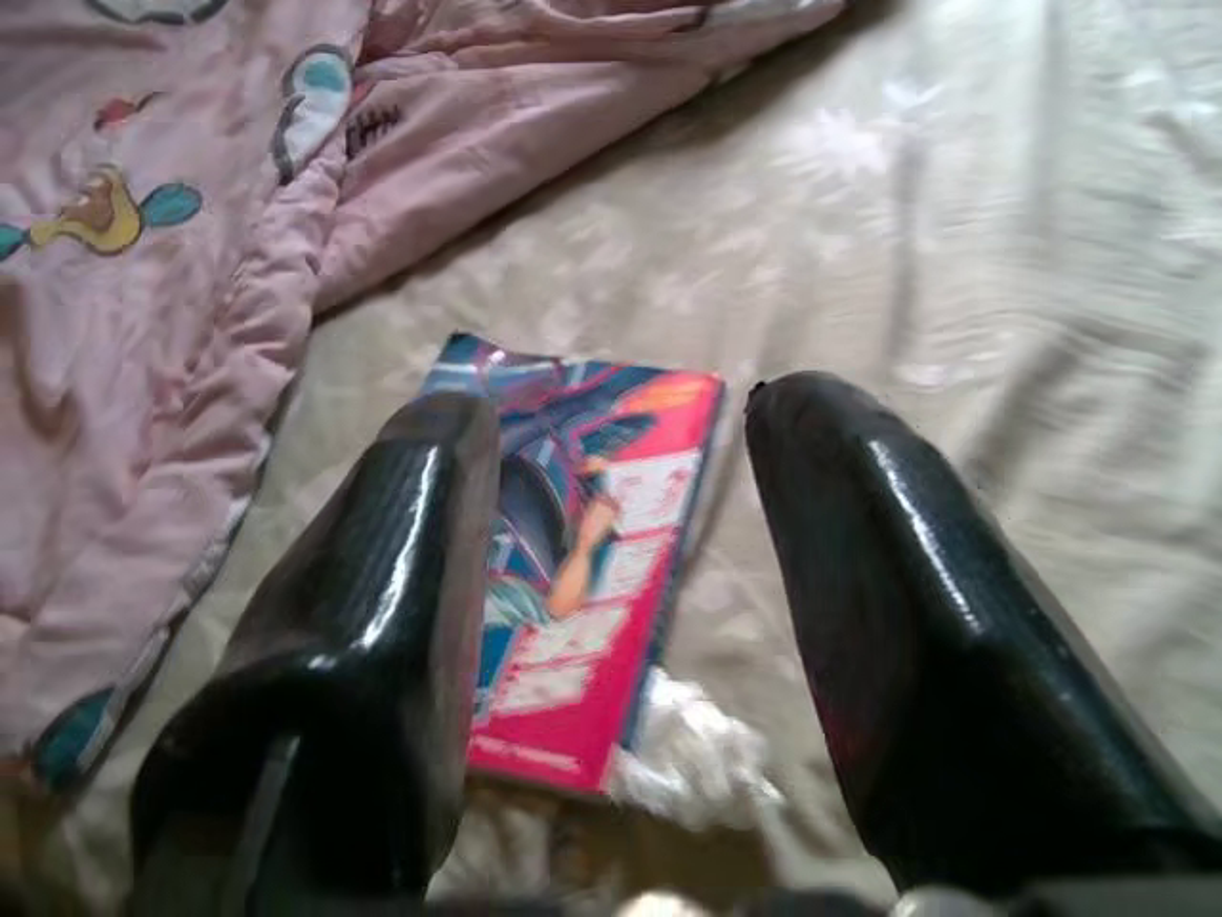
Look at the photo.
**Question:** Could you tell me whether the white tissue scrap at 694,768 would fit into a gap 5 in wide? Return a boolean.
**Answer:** true

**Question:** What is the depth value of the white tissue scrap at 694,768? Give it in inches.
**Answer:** 10.2 in

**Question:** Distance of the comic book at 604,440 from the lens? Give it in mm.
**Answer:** 362 mm

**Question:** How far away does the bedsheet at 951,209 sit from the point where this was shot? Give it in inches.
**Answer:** 18.7 in

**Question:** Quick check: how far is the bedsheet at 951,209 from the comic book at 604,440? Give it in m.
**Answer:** 0.285 m

